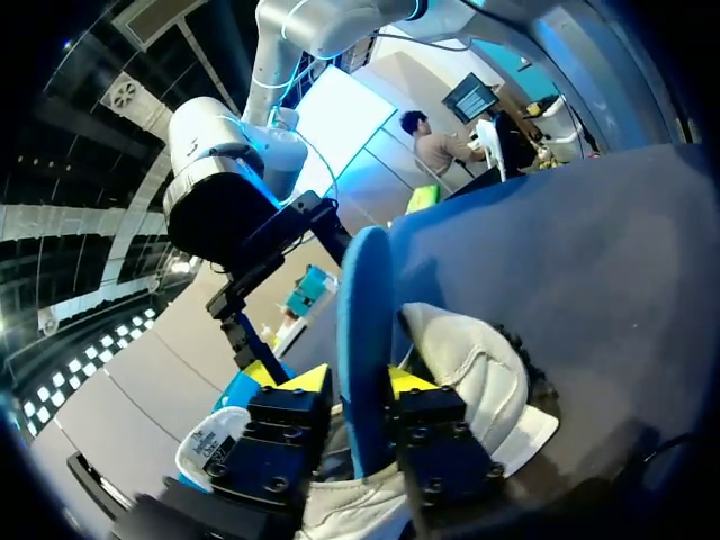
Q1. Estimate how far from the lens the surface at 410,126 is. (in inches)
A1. 62.6 inches

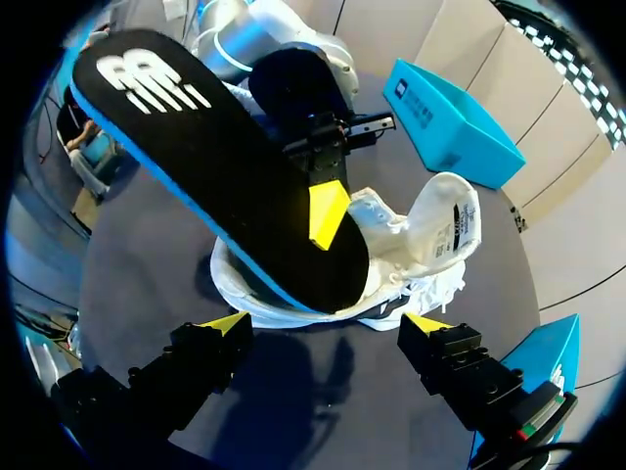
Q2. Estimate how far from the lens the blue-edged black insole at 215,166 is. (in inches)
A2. 2.7 inches

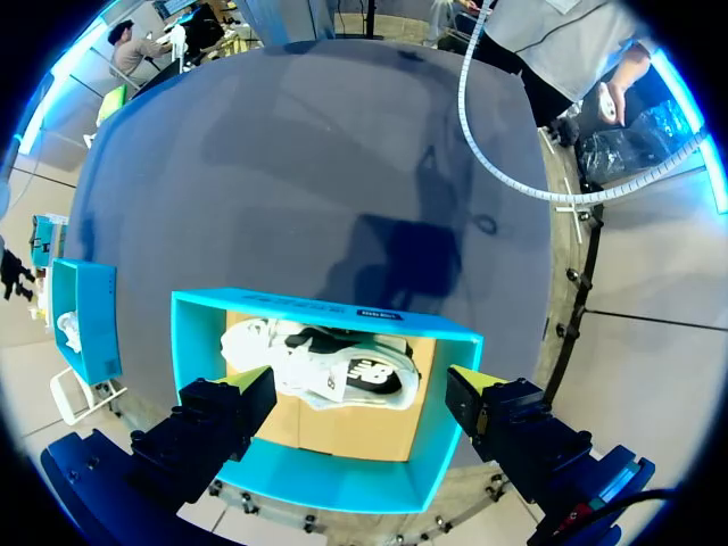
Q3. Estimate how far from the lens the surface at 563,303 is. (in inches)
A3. 45.5 inches

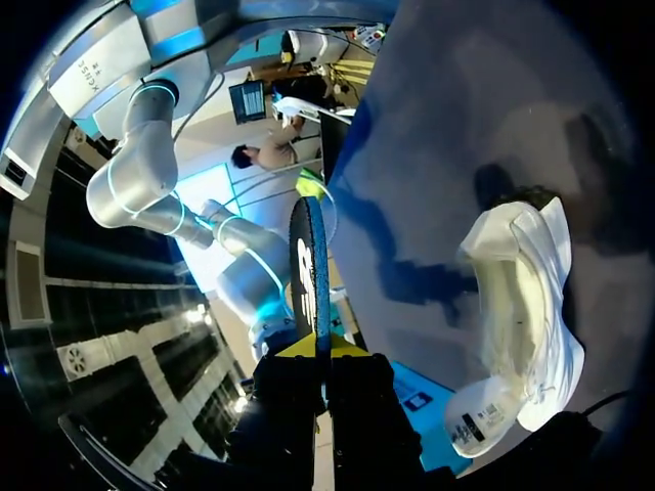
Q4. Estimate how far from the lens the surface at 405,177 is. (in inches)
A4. 13.1 inches

